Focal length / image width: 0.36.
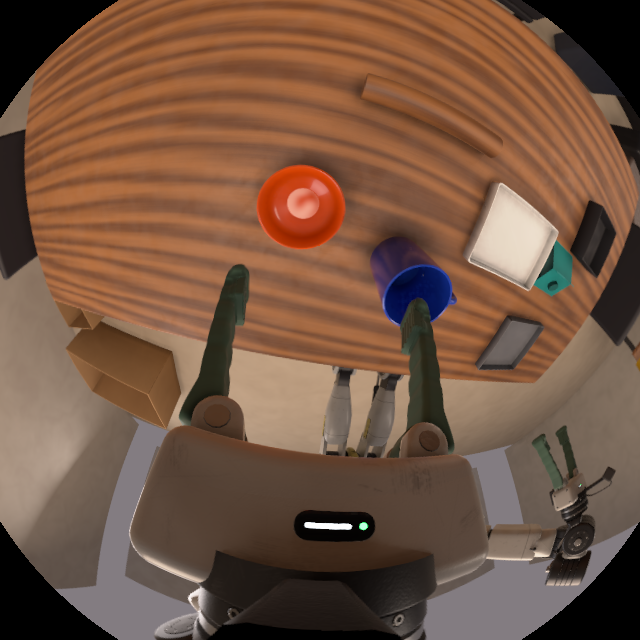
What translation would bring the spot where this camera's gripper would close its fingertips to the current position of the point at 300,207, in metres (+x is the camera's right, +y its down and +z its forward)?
(-0.037, -0.152, 0.139)

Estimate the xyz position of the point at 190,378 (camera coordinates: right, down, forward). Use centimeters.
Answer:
(-122.6, 55.4, 186.9)

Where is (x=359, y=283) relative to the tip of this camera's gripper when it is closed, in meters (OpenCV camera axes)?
(0.064, -0.048, 0.227)

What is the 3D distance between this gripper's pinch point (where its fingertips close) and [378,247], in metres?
0.214

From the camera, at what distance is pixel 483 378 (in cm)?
59.0

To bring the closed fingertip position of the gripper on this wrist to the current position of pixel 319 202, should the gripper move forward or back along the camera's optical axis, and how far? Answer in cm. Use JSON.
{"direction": "forward", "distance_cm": 13.4}

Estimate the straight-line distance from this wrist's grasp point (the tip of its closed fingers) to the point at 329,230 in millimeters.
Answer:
172

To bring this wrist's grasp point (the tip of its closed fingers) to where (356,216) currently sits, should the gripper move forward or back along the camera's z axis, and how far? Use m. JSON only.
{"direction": "forward", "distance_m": 0.152}

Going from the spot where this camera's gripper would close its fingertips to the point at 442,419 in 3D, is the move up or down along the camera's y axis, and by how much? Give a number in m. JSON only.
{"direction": "down", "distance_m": 0.060}

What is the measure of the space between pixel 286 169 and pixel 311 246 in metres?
0.114

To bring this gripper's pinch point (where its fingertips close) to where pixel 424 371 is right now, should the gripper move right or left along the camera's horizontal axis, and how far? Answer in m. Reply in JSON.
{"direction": "right", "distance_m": 0.047}

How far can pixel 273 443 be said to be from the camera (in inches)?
107.44

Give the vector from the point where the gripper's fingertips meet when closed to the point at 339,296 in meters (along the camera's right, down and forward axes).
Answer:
(0.029, -0.026, 0.246)

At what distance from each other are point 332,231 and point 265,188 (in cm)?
11.0

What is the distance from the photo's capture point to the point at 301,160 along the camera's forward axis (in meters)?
0.275

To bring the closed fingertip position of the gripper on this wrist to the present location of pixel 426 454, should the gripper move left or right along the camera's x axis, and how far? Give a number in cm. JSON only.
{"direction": "right", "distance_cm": 3.1}

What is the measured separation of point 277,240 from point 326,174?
115 mm

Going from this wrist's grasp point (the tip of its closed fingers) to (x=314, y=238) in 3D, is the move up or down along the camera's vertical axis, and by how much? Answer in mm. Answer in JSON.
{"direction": "up", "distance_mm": 102}

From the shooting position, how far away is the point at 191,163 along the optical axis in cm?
26.5

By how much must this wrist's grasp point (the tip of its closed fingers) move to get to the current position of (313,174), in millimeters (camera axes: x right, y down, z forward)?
(-16, -182, 93)
